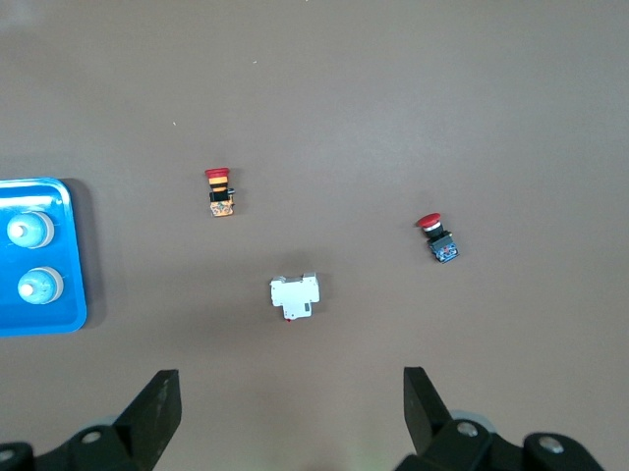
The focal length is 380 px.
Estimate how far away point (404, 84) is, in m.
0.61
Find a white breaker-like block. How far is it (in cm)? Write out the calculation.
Pixel: (297, 296)
Edges: (271, 300), (318, 294)
Size in pixels = √((318 − 271)² + (300 − 294)²) = 47 px
Physical size ≈ 7.7 cm
Distance from the camera = focal length × physical size ÷ size in pixels = 380 × 7.7 ÷ 47 = 62.3 cm
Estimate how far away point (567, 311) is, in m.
0.65
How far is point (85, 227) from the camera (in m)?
0.65
